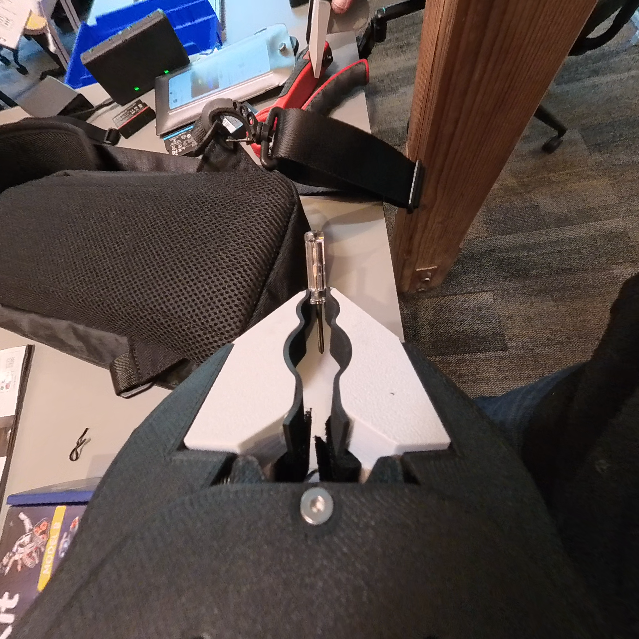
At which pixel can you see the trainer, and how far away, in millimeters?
(311, 86), 328 millimeters

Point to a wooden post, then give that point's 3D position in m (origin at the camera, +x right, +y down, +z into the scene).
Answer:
(477,138), at (0.295, -0.338, 0.500)

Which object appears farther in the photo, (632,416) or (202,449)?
(632,416)

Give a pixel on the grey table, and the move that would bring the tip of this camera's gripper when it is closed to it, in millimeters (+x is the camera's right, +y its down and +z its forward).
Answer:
(359, 249), offset (41, -56, 119)

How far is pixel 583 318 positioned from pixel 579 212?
18.96 inches

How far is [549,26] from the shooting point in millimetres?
353

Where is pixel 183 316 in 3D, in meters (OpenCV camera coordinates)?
(-0.086, -0.002, 0.170)

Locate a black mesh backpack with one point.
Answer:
(138,256)

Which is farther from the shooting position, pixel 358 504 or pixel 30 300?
pixel 30 300

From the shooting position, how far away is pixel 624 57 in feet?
4.360

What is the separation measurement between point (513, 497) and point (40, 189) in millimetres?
400

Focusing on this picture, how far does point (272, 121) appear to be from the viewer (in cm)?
21.6

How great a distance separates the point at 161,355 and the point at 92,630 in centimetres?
27.2

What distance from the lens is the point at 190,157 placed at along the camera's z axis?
0.303 meters

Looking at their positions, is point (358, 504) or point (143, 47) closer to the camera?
point (358, 504)

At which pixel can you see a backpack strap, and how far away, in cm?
(342, 159), 21.9 cm

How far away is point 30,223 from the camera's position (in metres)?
0.226

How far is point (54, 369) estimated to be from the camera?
311 millimetres

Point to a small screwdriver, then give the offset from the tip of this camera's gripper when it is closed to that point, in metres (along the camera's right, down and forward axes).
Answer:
(315,266), offset (-0.002, -0.009, -0.029)

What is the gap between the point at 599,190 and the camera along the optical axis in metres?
1.156

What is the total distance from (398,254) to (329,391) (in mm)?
739

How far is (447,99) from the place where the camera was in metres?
0.432

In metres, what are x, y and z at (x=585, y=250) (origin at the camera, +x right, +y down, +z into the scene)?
(1.084, -0.283, 1.093)
